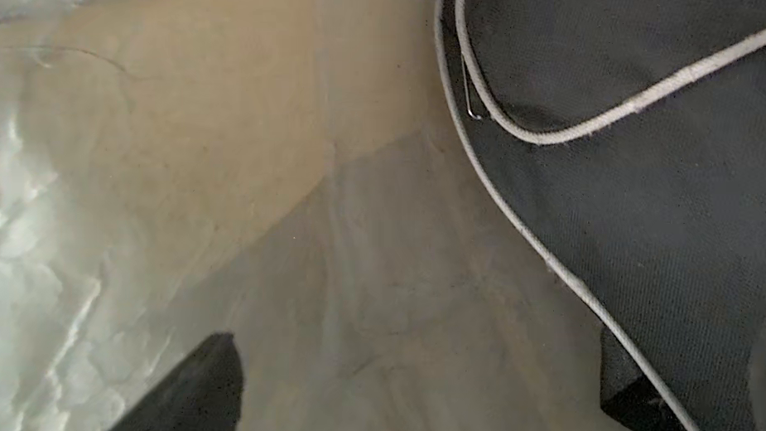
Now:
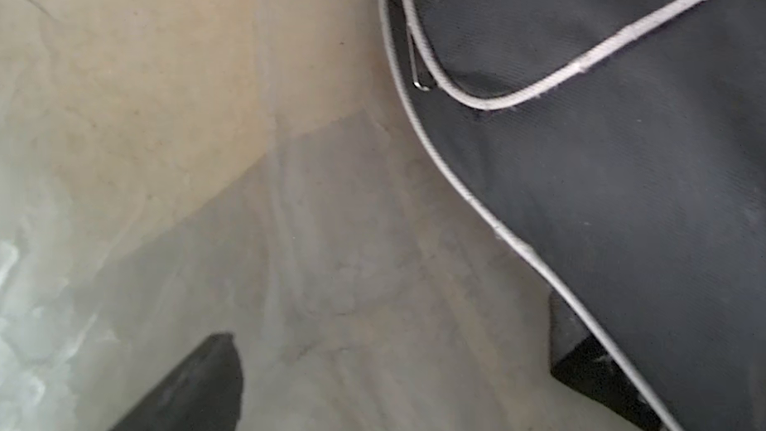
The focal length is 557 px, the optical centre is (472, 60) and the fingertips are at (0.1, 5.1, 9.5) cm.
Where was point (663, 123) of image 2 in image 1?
[723, 170]
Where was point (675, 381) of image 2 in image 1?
[726, 427]
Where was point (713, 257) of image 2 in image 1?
out of view
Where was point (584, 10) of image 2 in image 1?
[640, 48]
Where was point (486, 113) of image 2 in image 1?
[538, 147]
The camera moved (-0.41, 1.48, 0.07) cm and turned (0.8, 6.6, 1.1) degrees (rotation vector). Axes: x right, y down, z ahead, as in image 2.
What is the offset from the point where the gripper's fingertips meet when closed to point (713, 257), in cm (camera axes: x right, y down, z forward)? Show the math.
Same point in image 1: out of view, so can't triangulate
Estimated depth ≈ 18.9 cm
Right of the camera ≈ 8.2 cm
Down from the camera ≈ 6.2 cm
From the fingertips = (right, down, depth) - fingertips = (8.2, 6.2, 18.9) - (0.1, 5.1, 9.5) = (8.1, 1.1, 9.4) cm
Would the fingertips close on that exact spot? no
